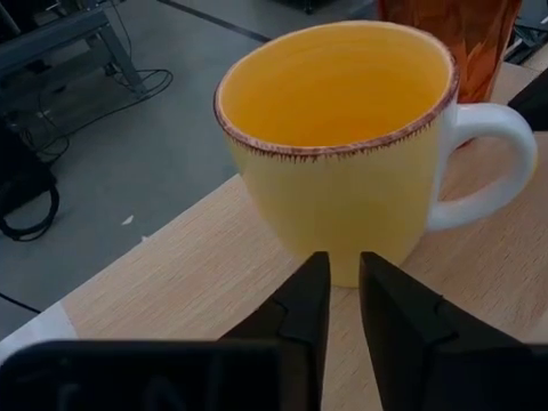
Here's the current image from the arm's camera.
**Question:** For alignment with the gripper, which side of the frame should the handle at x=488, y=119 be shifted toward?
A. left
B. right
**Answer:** A

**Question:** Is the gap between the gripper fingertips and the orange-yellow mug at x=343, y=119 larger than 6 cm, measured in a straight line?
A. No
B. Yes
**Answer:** B

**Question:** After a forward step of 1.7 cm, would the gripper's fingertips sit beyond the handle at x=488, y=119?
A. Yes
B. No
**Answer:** B

